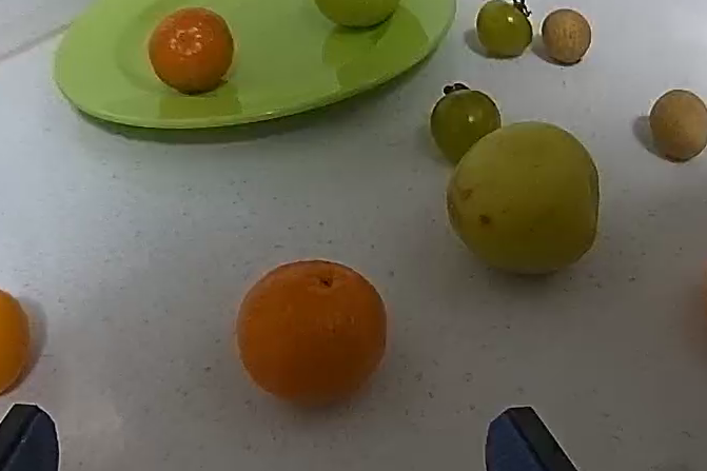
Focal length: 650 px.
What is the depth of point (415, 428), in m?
0.178
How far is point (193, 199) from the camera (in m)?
0.265
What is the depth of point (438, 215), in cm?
23.5
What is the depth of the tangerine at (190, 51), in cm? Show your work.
Actual size ~ 4.1 cm
Endpoints: (151, 65), (233, 37)
Size in the image = sqrt((233 - 151)**2 + (65 - 37)**2) = 87 px
Depth = focal length * actual size / size in the image = 650 * 4.1 / 87 = 30.6 cm
